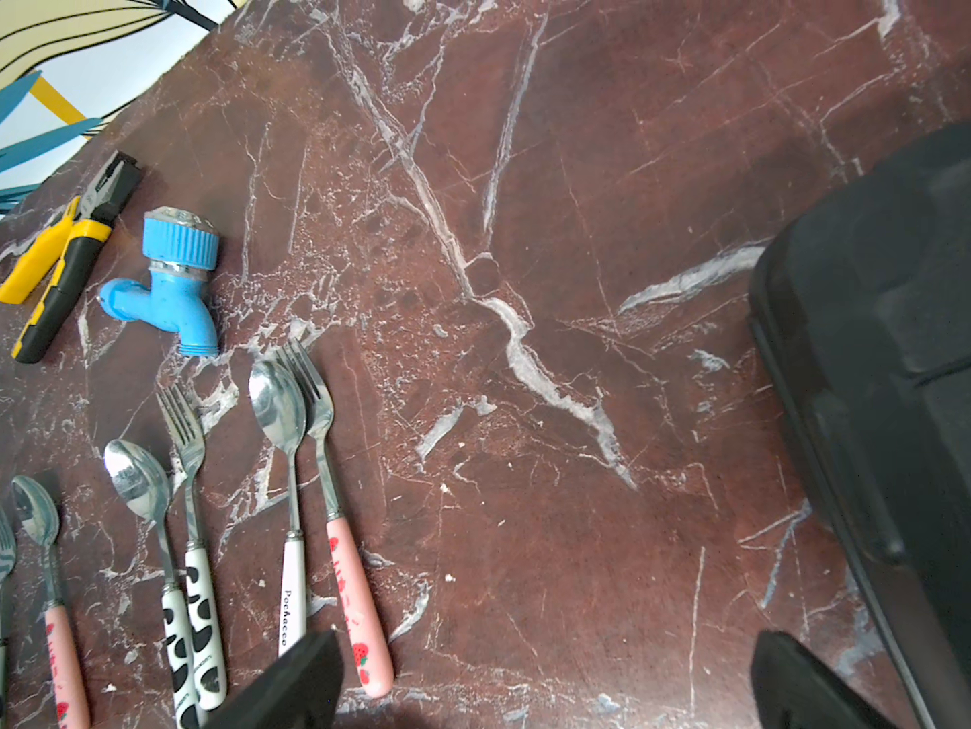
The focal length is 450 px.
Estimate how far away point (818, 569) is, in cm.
16.8
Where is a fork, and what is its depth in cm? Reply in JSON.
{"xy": [371, 654], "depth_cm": 21.7}
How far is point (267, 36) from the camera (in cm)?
32.0
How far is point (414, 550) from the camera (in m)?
0.228
